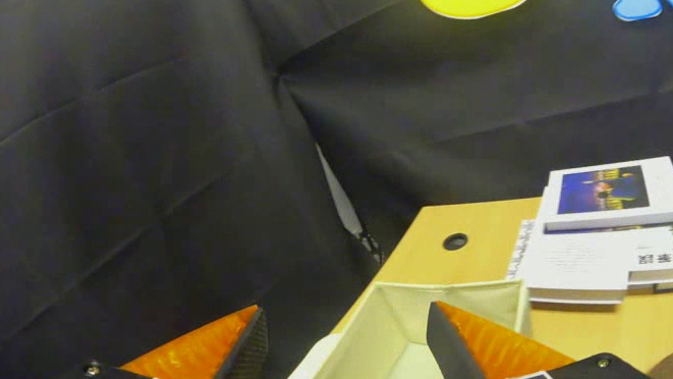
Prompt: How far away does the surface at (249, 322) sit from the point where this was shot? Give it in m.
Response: 0.124 metres.

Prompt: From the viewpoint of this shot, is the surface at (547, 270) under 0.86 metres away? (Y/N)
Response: Y.

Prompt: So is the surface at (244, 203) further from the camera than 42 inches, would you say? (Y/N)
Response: N.

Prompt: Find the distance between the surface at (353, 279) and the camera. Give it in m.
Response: 1.063 metres.

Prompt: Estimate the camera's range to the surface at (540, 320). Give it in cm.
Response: 37.4 centimetres.

